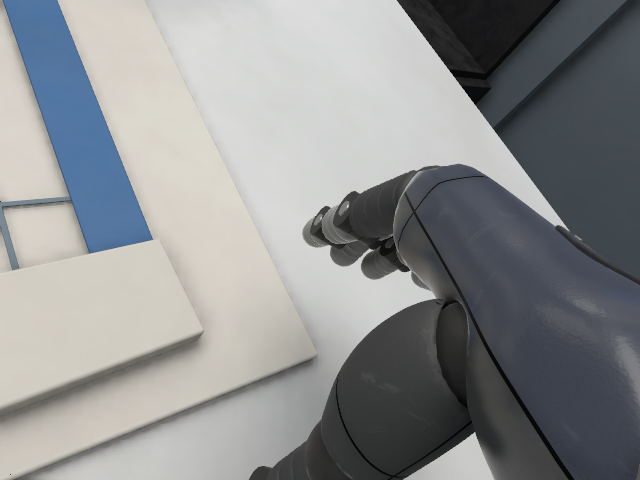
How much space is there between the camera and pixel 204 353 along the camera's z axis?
0.257 m

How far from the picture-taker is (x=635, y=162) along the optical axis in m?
1.098

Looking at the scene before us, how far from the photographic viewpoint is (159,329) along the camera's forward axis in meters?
0.239

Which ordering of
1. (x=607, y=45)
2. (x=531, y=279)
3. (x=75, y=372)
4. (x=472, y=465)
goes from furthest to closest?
(x=607, y=45) > (x=472, y=465) > (x=75, y=372) > (x=531, y=279)

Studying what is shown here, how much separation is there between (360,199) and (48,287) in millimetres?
154

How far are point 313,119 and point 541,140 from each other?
1.012 meters

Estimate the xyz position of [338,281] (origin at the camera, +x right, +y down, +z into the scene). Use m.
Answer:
(0.013, 0.029, 0.341)

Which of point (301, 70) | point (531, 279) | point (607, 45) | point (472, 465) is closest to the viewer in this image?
point (531, 279)

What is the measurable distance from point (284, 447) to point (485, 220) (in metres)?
0.197

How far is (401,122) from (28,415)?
1.383ft

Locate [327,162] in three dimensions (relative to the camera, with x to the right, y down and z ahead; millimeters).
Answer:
(6, -66, 410)

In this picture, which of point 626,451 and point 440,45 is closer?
point 626,451

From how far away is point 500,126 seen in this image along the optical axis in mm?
1328

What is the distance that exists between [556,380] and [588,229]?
50.77 inches

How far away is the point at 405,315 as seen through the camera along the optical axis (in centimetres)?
10.3

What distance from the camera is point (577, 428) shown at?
0.222 ft

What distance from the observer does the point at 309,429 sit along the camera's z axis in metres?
0.269

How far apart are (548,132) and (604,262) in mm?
1290

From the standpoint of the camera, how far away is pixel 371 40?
0.585 metres

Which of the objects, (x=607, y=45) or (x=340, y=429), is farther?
(x=607, y=45)

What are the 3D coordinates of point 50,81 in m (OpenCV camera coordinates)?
(-0.168, -0.099, 0.300)

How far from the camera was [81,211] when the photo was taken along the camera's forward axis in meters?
0.262

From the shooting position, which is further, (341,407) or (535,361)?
(341,407)
